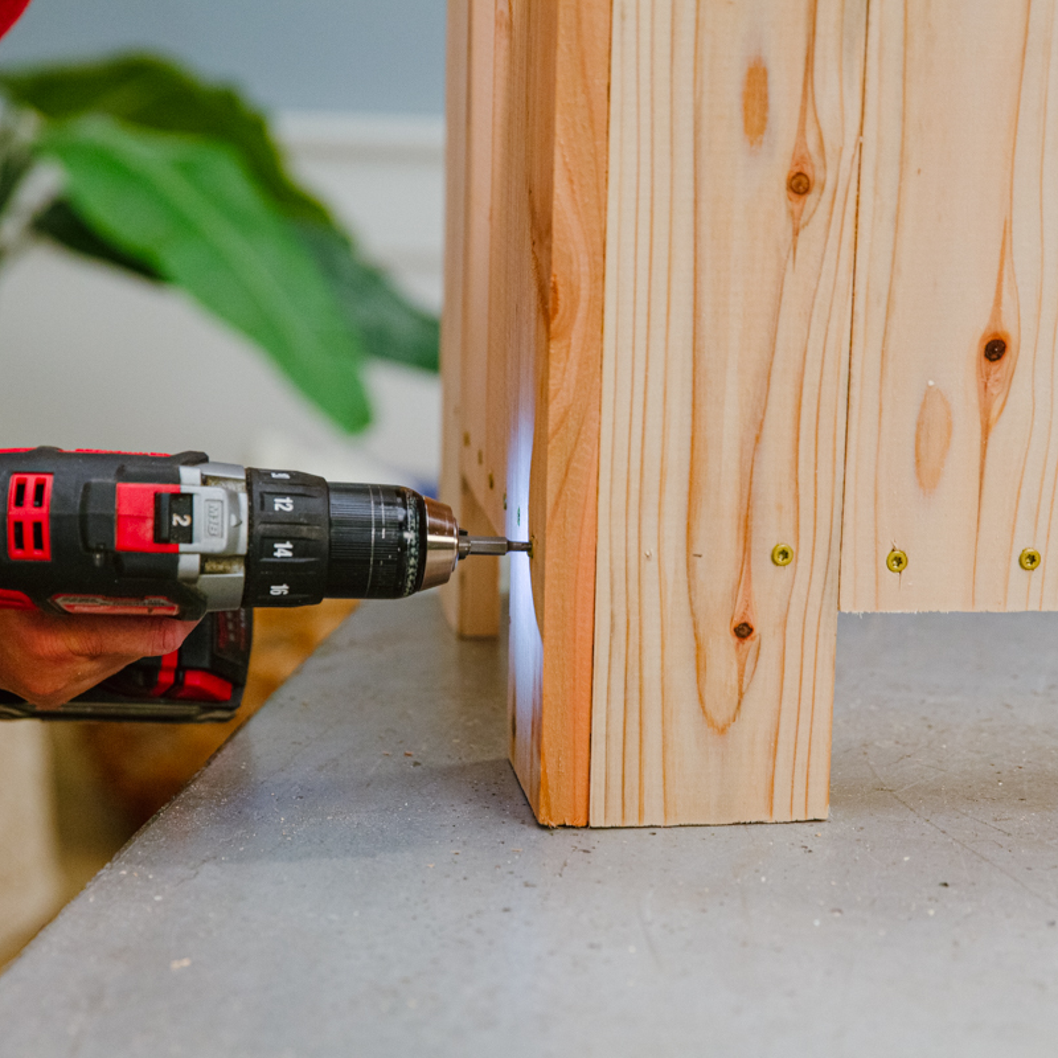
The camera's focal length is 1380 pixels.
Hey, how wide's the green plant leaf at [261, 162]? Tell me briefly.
Somewhere near 0.147 m.
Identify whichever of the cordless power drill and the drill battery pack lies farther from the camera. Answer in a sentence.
The drill battery pack is more distant.
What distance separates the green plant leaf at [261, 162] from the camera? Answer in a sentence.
I'd estimate 1.027 m.
